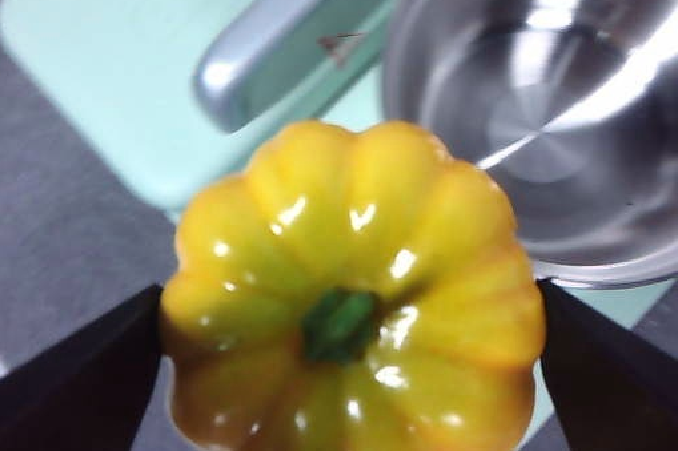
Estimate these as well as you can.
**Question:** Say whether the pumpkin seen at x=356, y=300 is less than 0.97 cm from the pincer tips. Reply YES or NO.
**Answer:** NO

